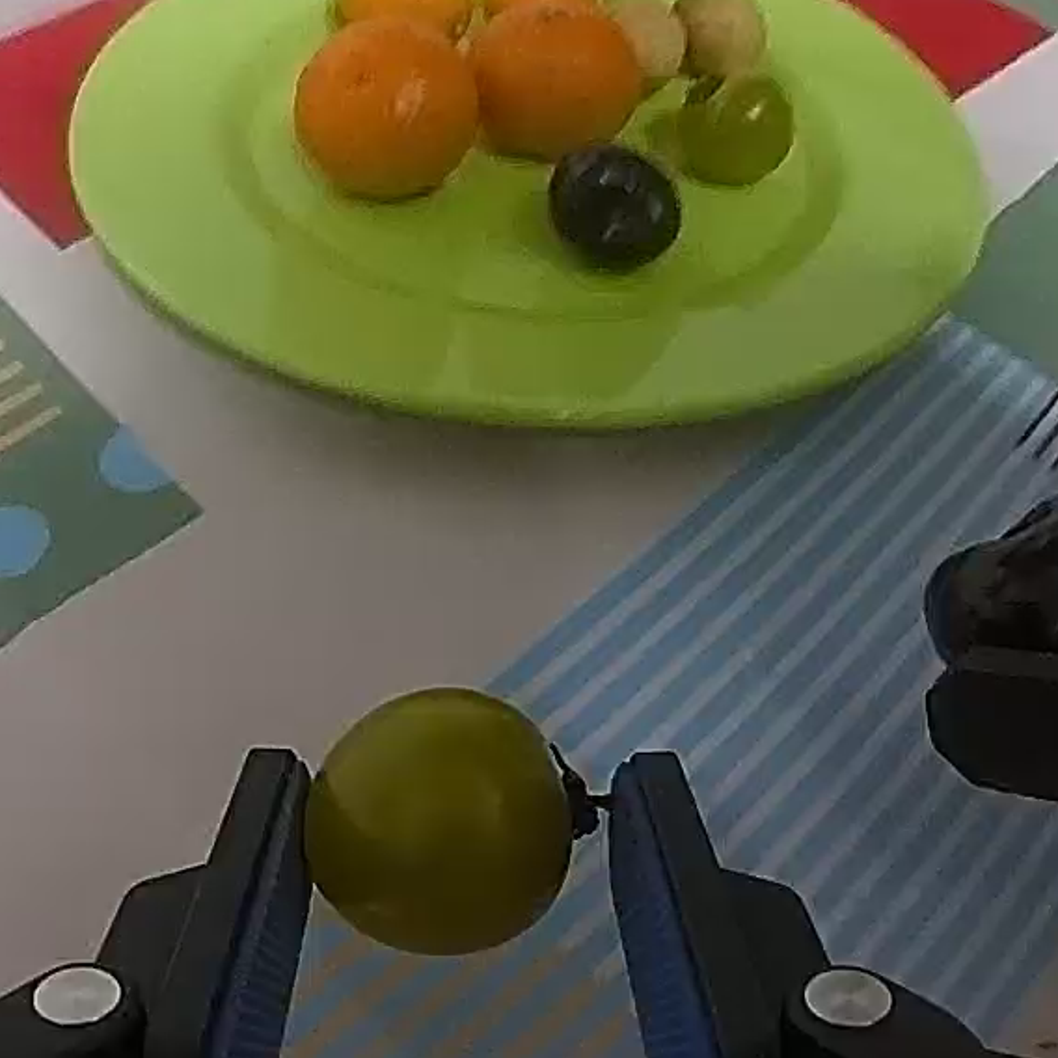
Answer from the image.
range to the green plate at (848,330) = 212 mm
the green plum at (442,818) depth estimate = 106 mm
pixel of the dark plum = (615,200)
